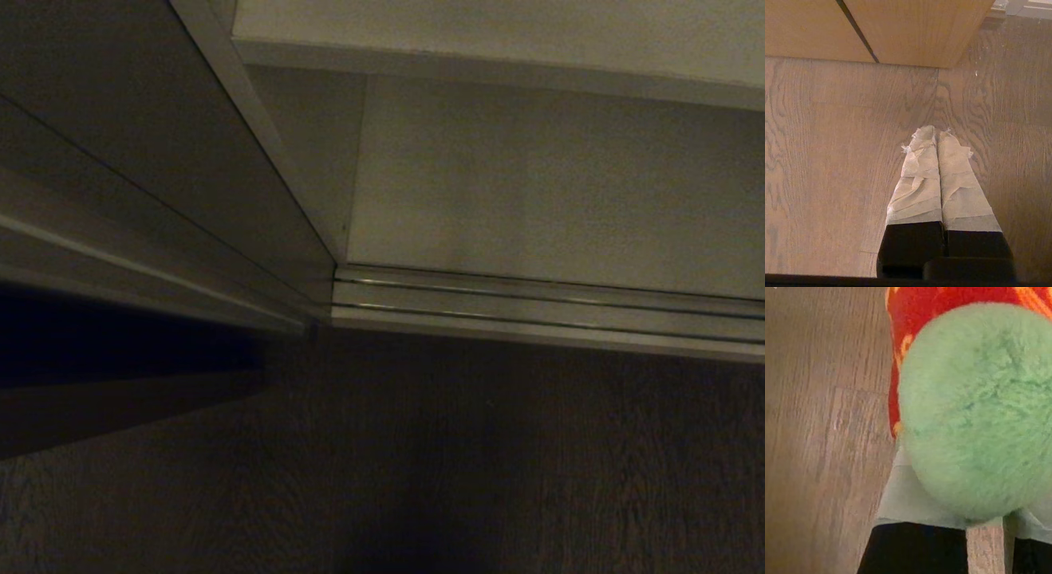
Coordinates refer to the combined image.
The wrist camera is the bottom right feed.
The depth of the spot at (874, 314) is 22.2 in.
The spot at (817, 388) appears at a camera distance of 22.8 in.
The distance from the spot at (853, 463) to the spot at (874, 314) is 7.8 in.
The scene depth at the spot at (779, 501) is 23.6 in.
From the lens, the spot at (792, 355) is about 22.6 in away.
